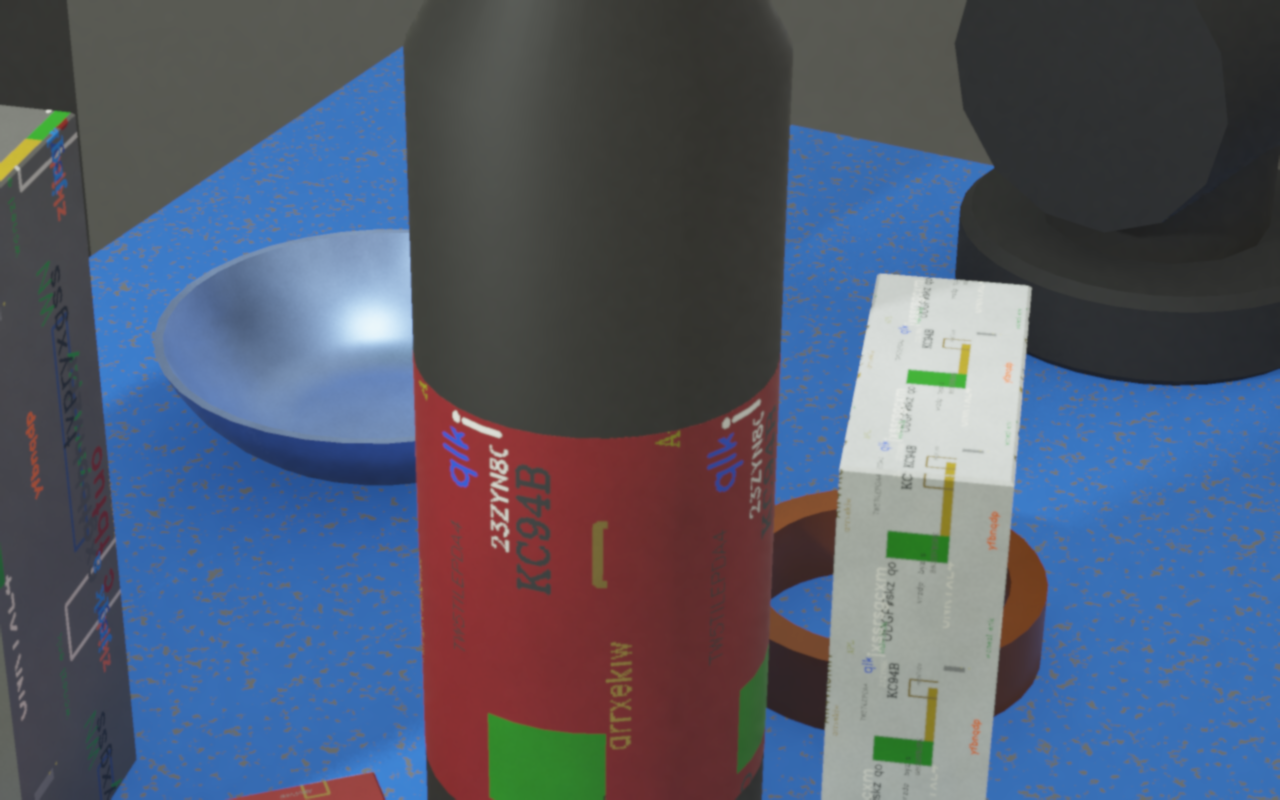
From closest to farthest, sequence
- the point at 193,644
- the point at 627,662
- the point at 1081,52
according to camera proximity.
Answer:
the point at 627,662 < the point at 193,644 < the point at 1081,52

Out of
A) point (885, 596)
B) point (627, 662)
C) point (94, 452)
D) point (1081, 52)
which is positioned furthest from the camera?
point (1081, 52)

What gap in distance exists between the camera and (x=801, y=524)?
0.849 metres

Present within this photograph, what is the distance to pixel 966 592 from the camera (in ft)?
1.942

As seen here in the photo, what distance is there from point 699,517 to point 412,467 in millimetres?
239

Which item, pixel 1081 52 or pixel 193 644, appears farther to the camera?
pixel 1081 52

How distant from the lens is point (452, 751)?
0.693m

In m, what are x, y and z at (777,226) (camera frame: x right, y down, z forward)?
(0.031, -0.040, 0.634)

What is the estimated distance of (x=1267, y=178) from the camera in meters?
0.981

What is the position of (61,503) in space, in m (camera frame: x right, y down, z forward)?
(-0.146, 0.026, 0.701)

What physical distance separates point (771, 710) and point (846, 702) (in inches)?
7.58

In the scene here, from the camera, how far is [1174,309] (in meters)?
0.954

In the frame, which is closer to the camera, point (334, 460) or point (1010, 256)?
point (334, 460)

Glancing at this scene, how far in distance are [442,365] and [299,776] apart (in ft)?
0.593

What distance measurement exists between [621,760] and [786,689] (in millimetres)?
130

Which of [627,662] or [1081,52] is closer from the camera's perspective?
[627,662]

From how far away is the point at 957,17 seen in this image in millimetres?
3617

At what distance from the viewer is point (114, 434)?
93.4 centimetres

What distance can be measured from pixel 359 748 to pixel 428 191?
22.0cm

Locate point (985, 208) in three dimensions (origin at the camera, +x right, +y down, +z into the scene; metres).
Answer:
(0.126, -0.070, 1.014)

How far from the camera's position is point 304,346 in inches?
38.09

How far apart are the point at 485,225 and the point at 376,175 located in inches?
20.22

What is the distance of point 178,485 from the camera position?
90.6 cm
